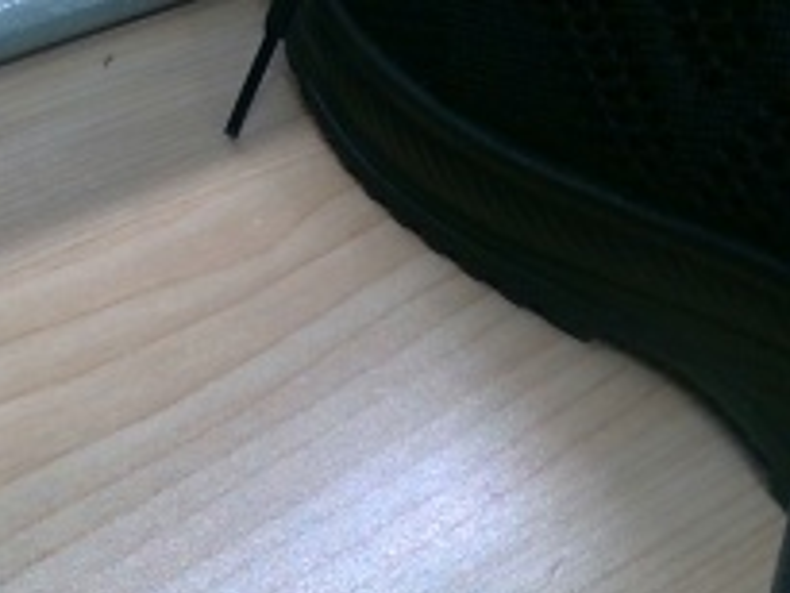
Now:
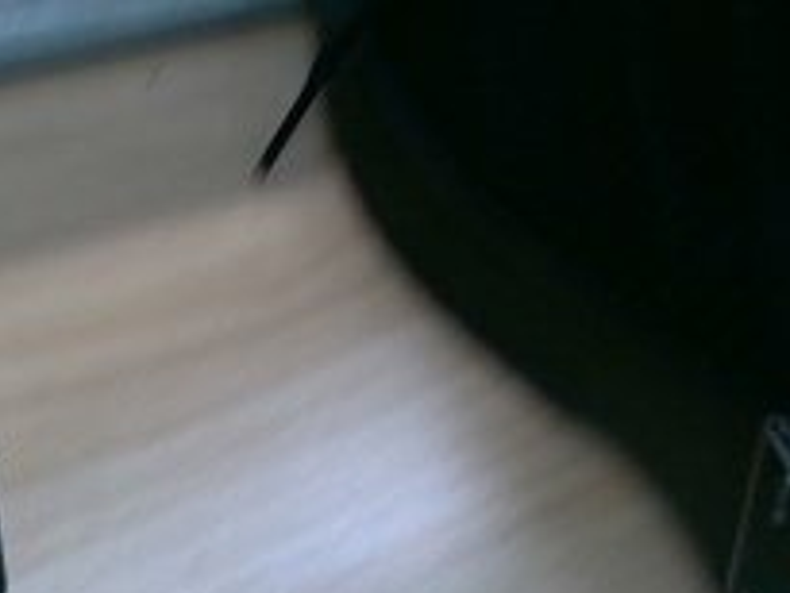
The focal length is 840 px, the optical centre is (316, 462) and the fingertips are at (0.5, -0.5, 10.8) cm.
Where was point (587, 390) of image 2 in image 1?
[604, 313]
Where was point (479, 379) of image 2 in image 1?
[482, 315]
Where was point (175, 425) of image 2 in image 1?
[167, 398]
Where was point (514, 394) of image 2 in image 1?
[521, 328]
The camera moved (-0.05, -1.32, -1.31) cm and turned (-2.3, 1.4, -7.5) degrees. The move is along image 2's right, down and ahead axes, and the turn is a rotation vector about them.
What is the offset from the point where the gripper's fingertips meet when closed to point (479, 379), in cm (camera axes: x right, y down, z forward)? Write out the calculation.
Same point in image 1: (482, 315)
Lens distortion: small
Corrected for the turn = (482, 315) rotated by (2.3, -1.4, 7.5) degrees = (482, 303)
Parallax in y = 303 - 379 = -76 px
Pixels from centre = 303 - 462 = -159 px
Depth = (focal length · move down - pixels from centre · move ahead) / parallax = (840 · (-1.32) - (-159) · (-1.31)) / (-76) = (-1108.8 - 208.29) / (-76) = -1317.09 / (-76) = 17.3 cm
Right of the camera = (x - centre x) · depth / focal length = (479 - 316) · 17.3 / 840 = 3.4 cm
Down from the camera = (y - centre y) · depth / focal length = (379 - 462) · 17.3 / 840 = -1.7 cm
Offset = (right, down, depth) - fingertips = (3.4, -1.7, 17.3) - (0.5, -0.5, 10.8) = (2.9, -1.2, 6.5) cm
Between the fingers? no
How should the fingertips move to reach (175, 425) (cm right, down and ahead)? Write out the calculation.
Same point in image 1: (167, 398)
Lens distortion: small
Corrected for the turn = (167, 398) rotated by (2.3, -1.4, 7.5) degrees = (157, 343)
Parallax in y = 343 - 425 = -82 px
Pixels from centre = 343 - 462 = -119 px
Depth = (focal length · move down - pixels from centre · move ahead) / parallax = (840 · (-1.32) - (-119) · (-1.31)) / (-82) = (-1108.8 - 155.89) / (-82) = -1264.69 / (-82) = 15.4 cm
Right of the camera = (x - centre x) · depth / focal length = (175 - 316) · 15.4 / 840 = -2.6 cm
Down from the camera = (y - centre y) · depth / focal length = (425 - 462) · 15.4 / 840 = -0.7 cm
Offset = (right, down, depth) - fingertips = (-2.6, -0.7, 15.4) - (0.5, -0.5, 10.8) = (-3.1, -0.2, 4.6) cm
Between the fingers? no
